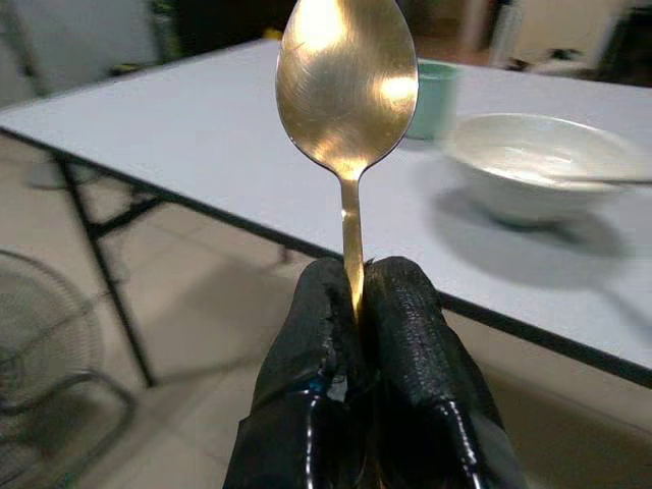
how far away is the gold spoon from the camera in this shot
Answer "none" if you can't see it.
approx. 0.120 meters
